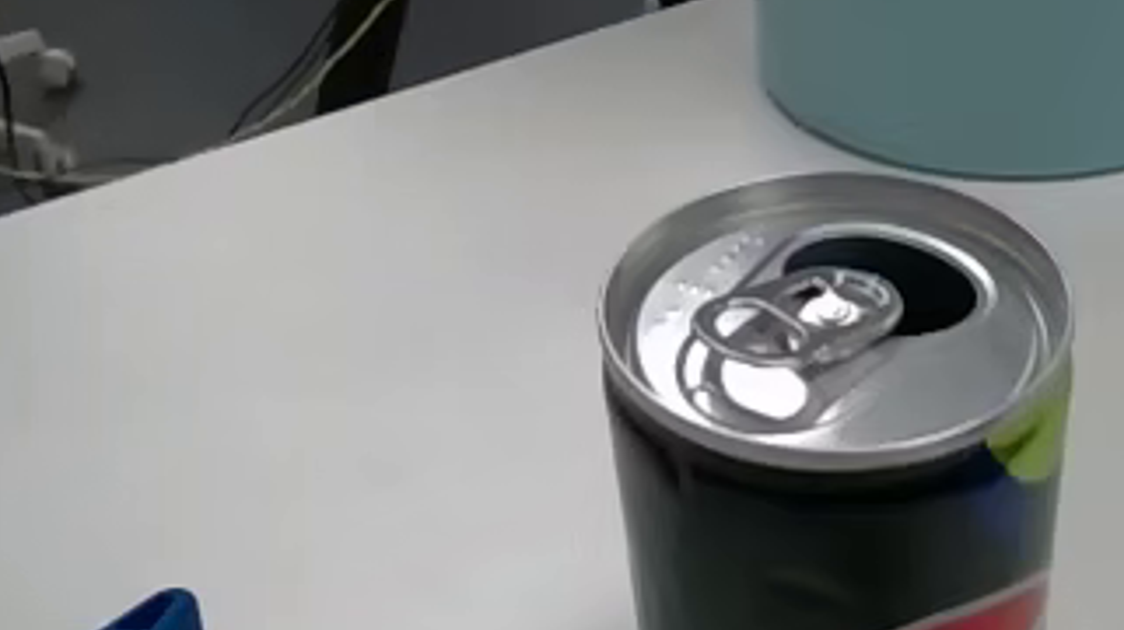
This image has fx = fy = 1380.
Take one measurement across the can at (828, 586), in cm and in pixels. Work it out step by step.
Actual size ≈ 4.7 cm
Edges: (635, 586), (1045, 586)
Size in pixels = 1045 - 635 = 410 px
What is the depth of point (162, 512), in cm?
27.4
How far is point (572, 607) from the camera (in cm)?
24.8
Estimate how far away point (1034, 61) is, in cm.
34.1
